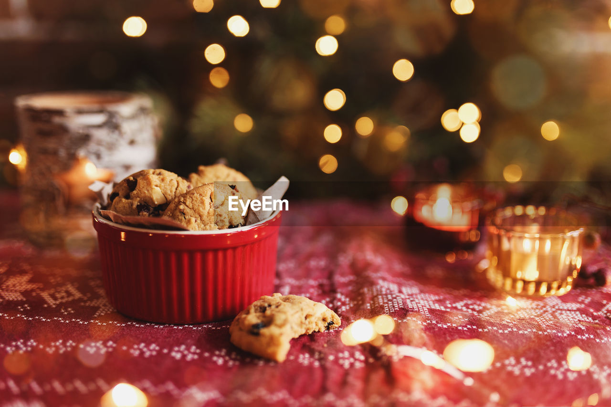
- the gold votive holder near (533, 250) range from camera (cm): 38.7
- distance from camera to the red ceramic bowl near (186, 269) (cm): 35.2
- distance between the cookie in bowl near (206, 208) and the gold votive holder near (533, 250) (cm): 18.9
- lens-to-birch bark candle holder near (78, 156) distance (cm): 44.4
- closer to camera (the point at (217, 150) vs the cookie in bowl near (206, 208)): cookie in bowl near (206, 208)
